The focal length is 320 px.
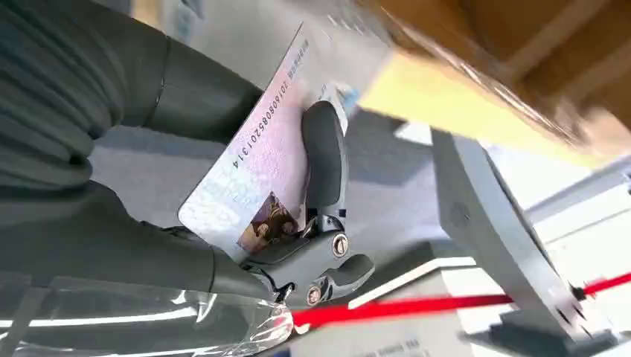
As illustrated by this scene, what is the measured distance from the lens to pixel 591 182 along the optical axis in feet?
9.79

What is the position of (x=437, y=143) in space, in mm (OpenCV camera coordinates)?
(540, -164, 1422)

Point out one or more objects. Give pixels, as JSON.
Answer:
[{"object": "pale printed ID card", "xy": [260, 179]}]

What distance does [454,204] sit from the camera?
130.8 cm

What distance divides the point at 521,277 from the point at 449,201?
1.277 feet

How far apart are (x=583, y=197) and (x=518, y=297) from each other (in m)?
2.73

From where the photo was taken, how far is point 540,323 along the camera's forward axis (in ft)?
3.21

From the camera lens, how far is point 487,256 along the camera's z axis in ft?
3.78

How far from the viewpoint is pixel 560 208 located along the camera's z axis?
316.2cm

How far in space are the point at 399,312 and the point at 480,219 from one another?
56.1 cm

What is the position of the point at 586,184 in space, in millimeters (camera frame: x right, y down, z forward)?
(2558, 36, 3009)

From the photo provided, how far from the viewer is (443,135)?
1401mm

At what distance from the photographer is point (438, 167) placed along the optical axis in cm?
139.9

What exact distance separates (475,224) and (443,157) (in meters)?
0.32

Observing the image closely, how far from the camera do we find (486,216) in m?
1.17
